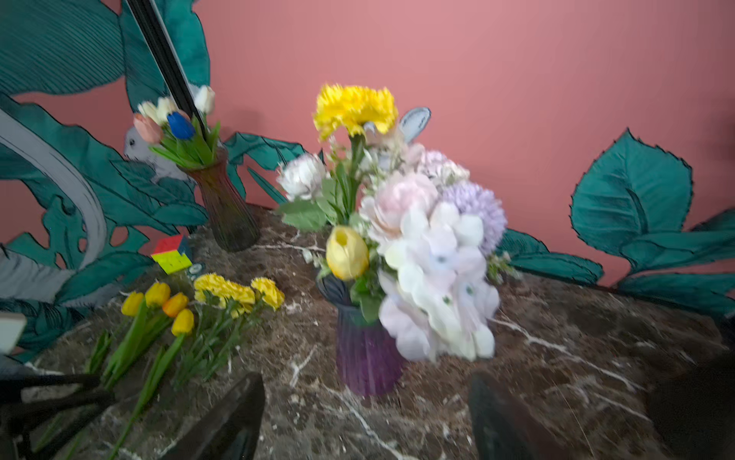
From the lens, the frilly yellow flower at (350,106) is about 19.8 centimeters away.
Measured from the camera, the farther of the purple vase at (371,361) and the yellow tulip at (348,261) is the purple vase.
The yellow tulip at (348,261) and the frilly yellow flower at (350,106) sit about 11.1 centimeters from each other.
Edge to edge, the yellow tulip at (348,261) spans 3.1 centimeters.
